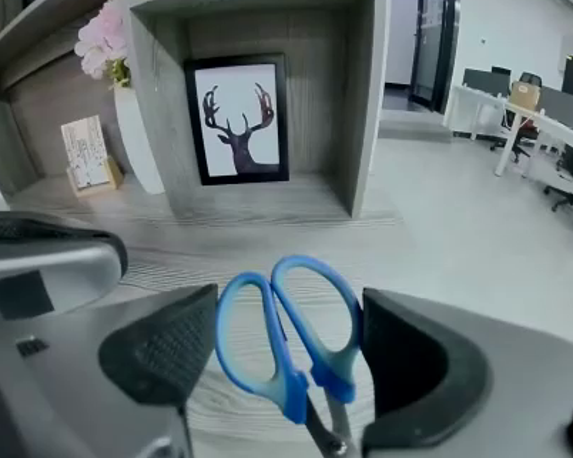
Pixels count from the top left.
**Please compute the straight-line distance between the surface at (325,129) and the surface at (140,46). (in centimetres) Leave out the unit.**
28.2

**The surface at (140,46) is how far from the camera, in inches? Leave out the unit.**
5.9

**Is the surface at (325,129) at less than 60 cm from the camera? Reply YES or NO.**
YES

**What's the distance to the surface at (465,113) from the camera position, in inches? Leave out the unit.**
85.7

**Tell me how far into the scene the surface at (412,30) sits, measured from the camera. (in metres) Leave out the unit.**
2.033

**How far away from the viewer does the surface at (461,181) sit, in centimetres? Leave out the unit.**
159.8

